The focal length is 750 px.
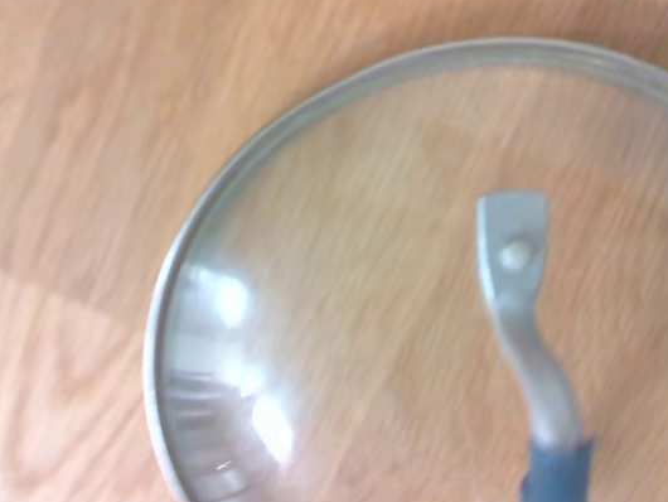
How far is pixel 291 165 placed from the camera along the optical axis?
175mm

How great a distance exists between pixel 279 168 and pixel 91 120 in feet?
0.141

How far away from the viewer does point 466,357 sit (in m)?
0.188

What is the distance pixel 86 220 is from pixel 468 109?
0.301 feet

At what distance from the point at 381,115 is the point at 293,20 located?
0.028 meters

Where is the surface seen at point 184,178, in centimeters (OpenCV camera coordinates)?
(-3.4, -1.7, 17.5)

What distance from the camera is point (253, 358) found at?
0.188 metres

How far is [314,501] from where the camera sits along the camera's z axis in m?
0.200

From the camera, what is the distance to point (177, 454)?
0.638ft

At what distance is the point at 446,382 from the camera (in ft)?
0.624

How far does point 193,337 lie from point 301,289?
2.9 cm

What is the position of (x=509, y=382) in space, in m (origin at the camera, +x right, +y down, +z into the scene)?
(0.044, 0.033, 0.190)

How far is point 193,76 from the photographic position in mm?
169

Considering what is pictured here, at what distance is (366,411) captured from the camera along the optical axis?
193mm

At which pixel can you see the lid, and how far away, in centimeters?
(354, 323), 18.6 centimeters
